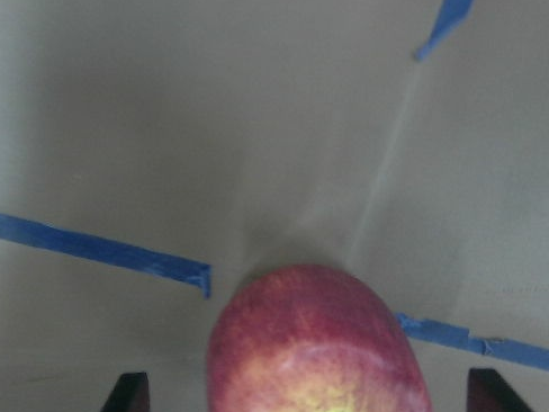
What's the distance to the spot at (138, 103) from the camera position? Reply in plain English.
Looks like 18.1 centimetres.
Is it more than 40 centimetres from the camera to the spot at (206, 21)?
No.
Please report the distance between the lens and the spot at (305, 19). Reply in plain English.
About 17.6 centimetres.
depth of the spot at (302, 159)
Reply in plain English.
Roughly 19.1 centimetres from the viewpoint.
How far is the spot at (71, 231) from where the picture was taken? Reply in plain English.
Somewhere near 19.4 centimetres.
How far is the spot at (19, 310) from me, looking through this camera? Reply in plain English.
20.2 centimetres.
